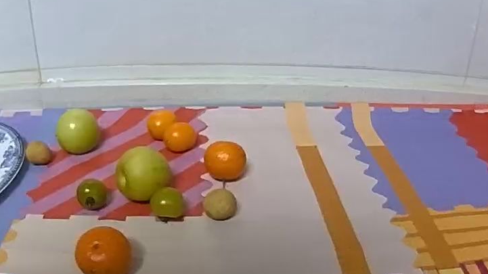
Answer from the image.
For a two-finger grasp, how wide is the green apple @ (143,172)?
4.9 cm.
